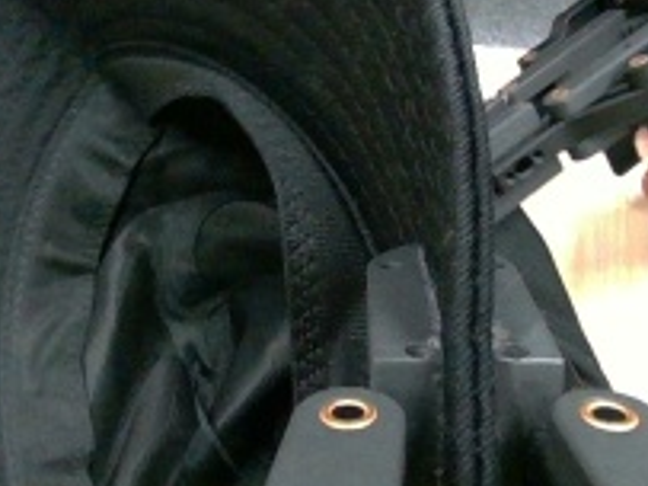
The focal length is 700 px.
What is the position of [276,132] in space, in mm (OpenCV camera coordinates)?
(-13, -32, 203)

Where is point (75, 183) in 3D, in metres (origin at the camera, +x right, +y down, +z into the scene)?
(-0.092, -0.022, 0.265)

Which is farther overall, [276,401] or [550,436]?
[276,401]

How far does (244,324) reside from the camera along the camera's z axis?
0.249 metres

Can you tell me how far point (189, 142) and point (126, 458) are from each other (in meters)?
0.114

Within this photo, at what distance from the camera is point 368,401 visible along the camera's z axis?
7.2 cm

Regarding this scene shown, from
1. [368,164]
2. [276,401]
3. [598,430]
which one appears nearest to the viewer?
[598,430]

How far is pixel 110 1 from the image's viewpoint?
9.25 inches

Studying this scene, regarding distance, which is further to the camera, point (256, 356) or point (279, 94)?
point (256, 356)

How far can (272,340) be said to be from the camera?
0.238m

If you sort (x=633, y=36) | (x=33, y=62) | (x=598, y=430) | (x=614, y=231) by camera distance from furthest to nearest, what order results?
(x=614, y=231), (x=33, y=62), (x=633, y=36), (x=598, y=430)

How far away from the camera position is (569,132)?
0.187 meters

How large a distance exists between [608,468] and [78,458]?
0.691 ft

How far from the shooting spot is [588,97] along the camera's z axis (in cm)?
18.2

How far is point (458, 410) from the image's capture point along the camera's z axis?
0.076 m

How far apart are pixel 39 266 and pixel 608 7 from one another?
217 mm

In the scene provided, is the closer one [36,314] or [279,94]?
[279,94]

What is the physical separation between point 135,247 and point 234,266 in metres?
0.039

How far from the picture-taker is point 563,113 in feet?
0.606

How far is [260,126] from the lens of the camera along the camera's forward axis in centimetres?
20.5

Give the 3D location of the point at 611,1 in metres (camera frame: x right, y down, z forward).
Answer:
(0.095, -0.080, 0.224)

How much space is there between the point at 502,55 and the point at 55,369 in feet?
0.868

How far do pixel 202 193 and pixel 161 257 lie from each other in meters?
0.028
